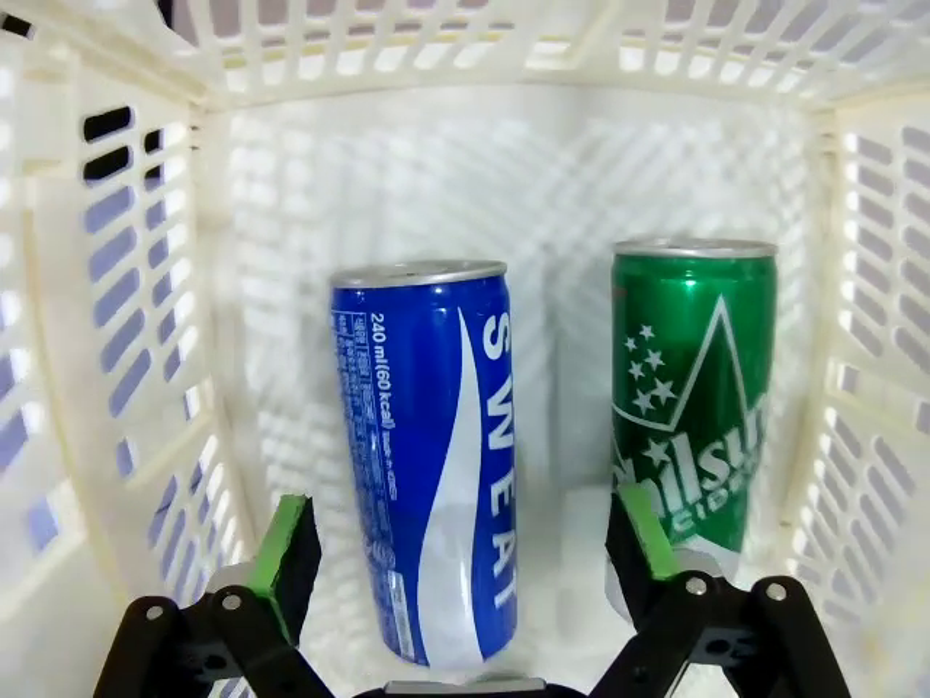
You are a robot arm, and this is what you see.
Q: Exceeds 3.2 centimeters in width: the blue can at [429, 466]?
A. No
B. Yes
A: B. Yes
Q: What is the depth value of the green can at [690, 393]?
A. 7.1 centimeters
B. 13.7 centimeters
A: B. 13.7 centimeters
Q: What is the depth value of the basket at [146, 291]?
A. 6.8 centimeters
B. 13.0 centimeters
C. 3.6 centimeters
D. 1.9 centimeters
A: B. 13.0 centimeters
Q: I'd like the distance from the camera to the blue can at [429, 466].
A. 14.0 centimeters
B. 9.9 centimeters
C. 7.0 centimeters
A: A. 14.0 centimeters
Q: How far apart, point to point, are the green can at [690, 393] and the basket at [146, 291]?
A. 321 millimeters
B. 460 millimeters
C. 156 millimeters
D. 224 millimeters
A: C. 156 millimeters
